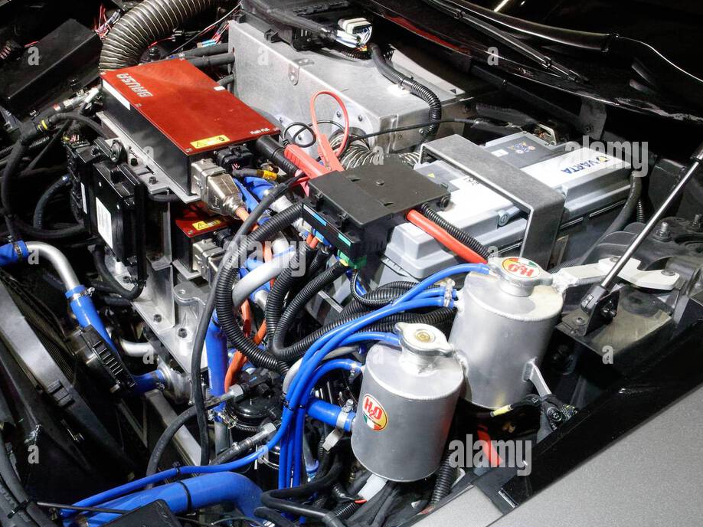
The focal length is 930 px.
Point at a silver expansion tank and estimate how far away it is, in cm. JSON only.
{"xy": [407, 404], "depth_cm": 119.7}
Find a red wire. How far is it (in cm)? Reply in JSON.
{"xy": [443, 237], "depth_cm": 135.4}
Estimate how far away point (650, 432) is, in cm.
114.7
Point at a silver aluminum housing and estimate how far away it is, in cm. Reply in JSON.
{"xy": [335, 73], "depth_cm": 171.2}
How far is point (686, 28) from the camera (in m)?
1.395
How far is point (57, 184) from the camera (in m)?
2.073
